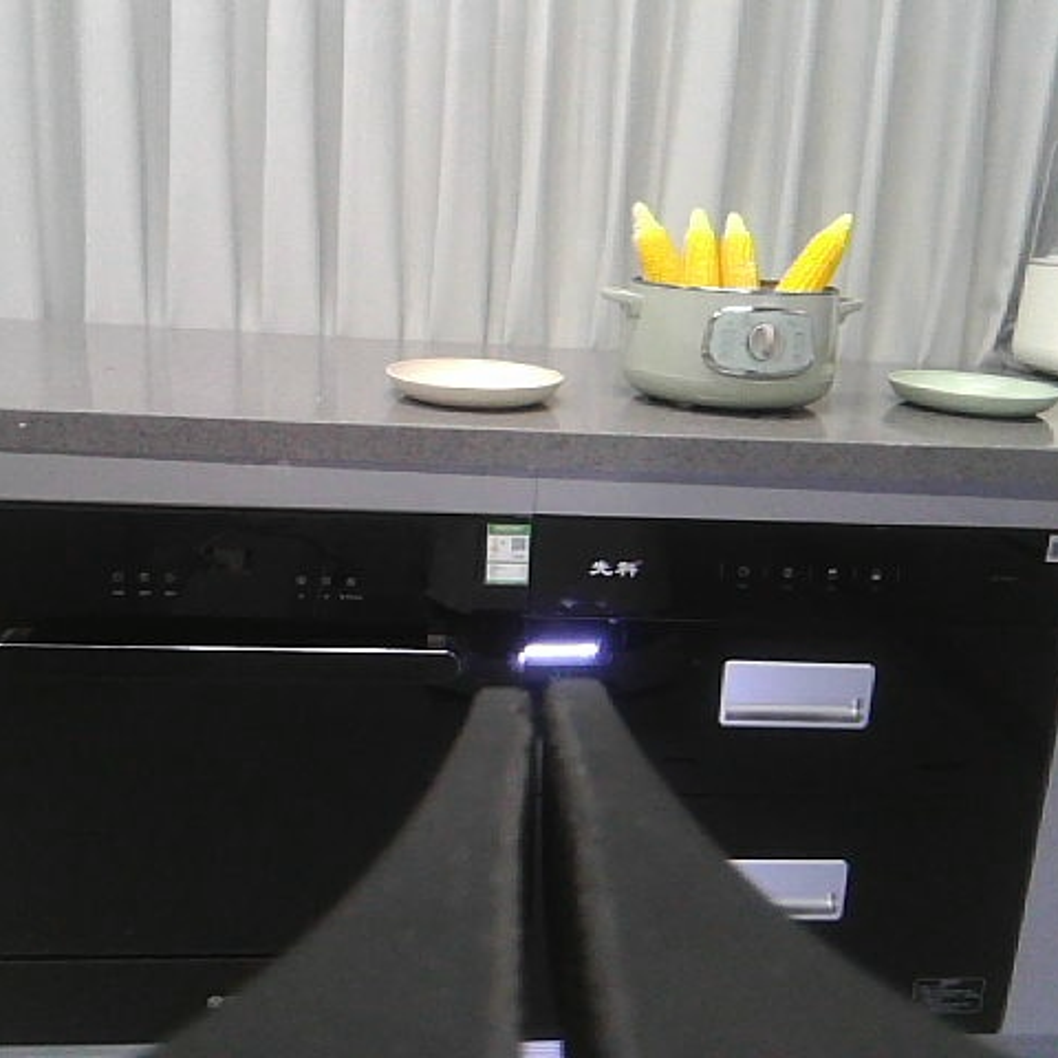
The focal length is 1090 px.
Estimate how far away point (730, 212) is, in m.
1.615
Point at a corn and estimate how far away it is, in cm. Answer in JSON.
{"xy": [812, 274], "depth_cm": 128.5}
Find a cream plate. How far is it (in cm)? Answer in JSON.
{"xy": [459, 391], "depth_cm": 113.2}
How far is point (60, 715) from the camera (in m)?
1.065
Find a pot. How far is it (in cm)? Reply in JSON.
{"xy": [704, 347], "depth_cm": 118.7}
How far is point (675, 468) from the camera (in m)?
1.059
